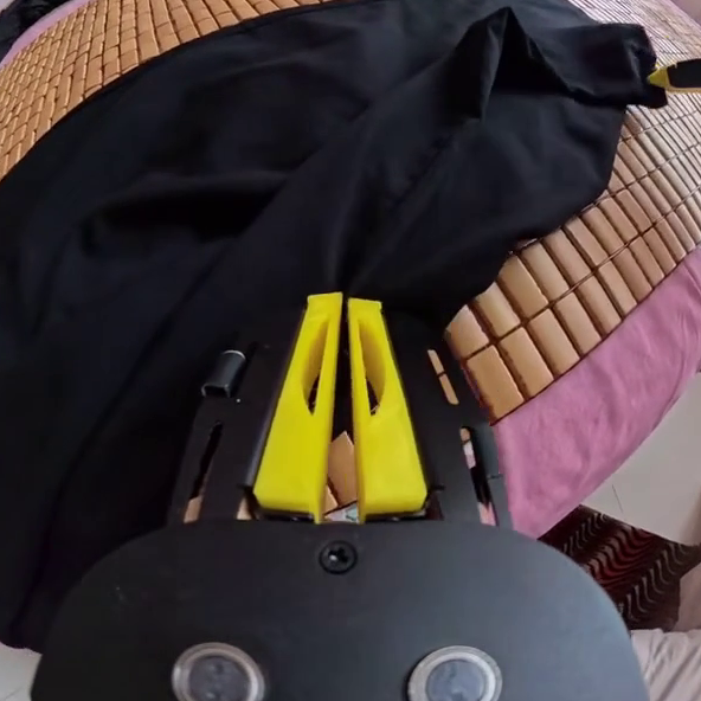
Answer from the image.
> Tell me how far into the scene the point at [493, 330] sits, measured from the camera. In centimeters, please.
21
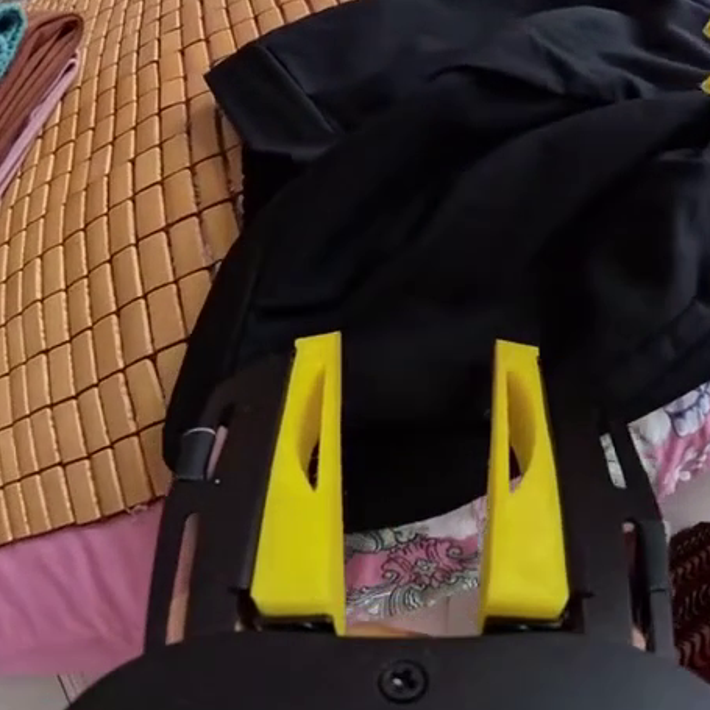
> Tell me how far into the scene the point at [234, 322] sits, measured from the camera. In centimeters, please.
21
